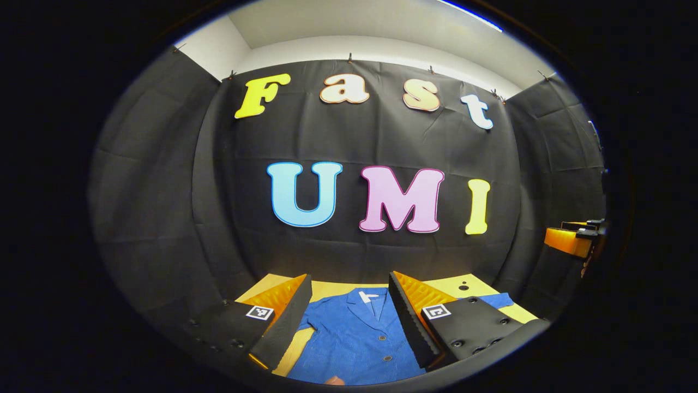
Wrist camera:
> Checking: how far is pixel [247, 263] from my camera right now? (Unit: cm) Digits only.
82.7
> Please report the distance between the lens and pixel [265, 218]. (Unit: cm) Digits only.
76.2
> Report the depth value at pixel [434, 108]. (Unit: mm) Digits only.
693
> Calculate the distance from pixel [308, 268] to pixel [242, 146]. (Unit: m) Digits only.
0.767
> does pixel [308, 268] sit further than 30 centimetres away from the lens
Yes
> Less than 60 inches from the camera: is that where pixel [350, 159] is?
Yes
